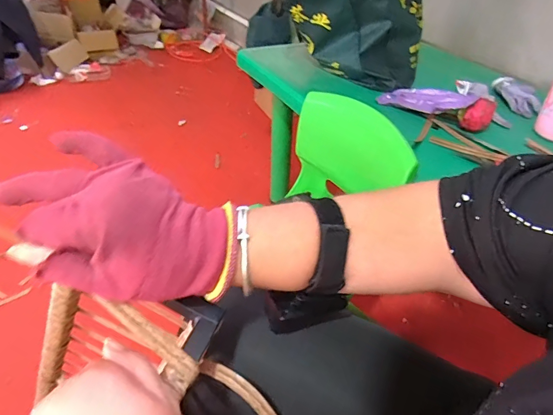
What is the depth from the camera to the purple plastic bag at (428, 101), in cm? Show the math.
Opposite edges: (376, 101), (476, 101)
Physical size parallel to the image plane ≈ 19.4 cm
Apparent size = 476 − 376 = 100 px
Focal length ≈ 390 px
Distance from the camera = focal length × physical size / apparent size = 390 × 19.4 / 100 = 75.7 cm
